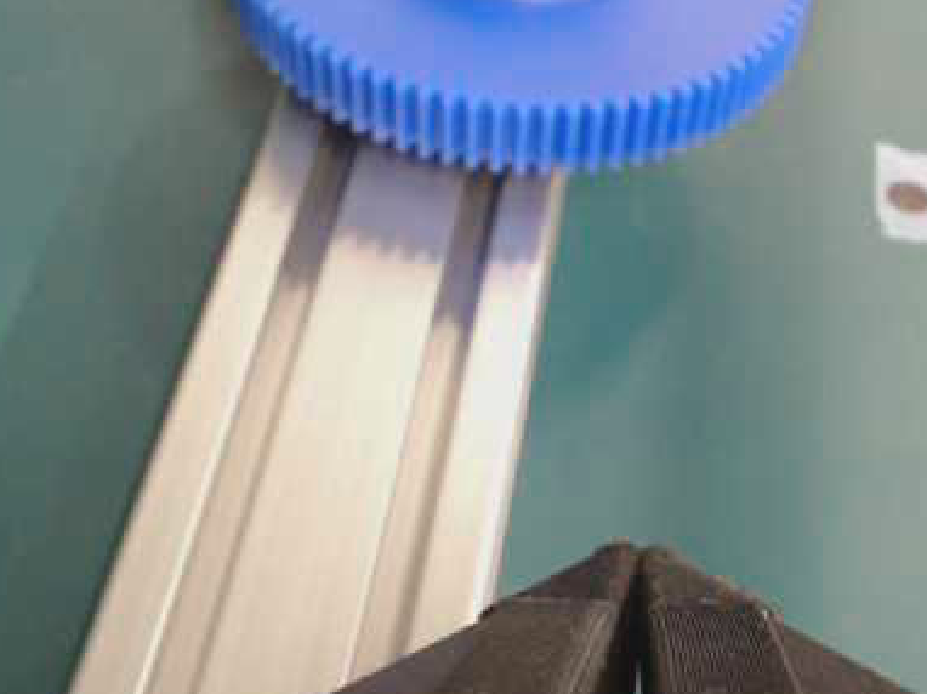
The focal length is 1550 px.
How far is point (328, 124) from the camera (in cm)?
34.3
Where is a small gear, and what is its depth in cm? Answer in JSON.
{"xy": [476, 61], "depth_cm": 31.6}
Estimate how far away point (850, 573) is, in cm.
32.3
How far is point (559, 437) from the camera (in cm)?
33.2
